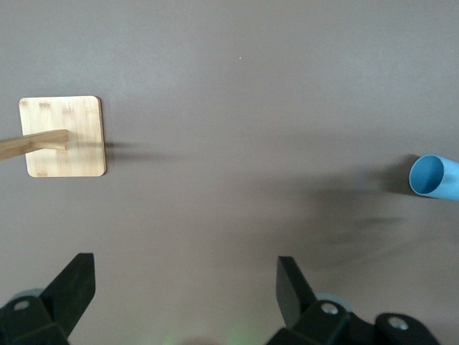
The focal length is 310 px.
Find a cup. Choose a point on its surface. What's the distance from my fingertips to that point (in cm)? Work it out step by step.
Where the fingertips would meet: at (186, 273), depth ~ 16.4 cm
Cup: at (435, 178), depth ~ 58.2 cm
Forward = object depth - fingertip depth = 58.2 - 16.4 = 41.8 cm
Right of the fingertips ~ 44.6 cm
Down from the fingertips ~ -2.1 cm
Total distance = sqrt(forward**2 + right**2 + down**2) = sqrt(41.8**2 + 44.6**2 + (-2.1)**2) = 61.2 cm
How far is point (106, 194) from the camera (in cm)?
64.0
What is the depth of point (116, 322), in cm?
69.3
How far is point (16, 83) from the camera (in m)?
0.61
